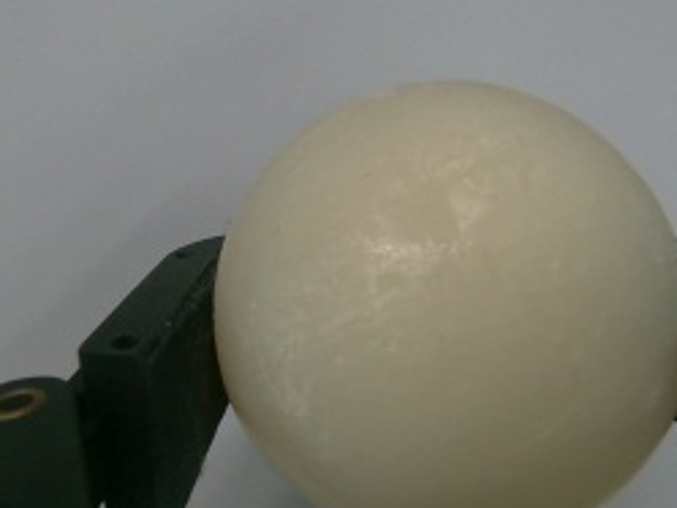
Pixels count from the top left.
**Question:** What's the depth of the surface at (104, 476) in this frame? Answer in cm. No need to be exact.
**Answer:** 7

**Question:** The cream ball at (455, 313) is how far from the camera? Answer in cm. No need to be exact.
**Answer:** 6

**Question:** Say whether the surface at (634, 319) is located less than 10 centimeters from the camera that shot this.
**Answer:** yes

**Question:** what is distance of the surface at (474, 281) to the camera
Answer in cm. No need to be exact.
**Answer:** 6

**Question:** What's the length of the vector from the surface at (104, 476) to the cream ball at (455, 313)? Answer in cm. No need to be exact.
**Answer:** 5

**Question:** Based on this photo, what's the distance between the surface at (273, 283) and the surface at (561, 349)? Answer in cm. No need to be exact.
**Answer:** 3

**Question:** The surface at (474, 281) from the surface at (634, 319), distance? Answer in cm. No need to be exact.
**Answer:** 2

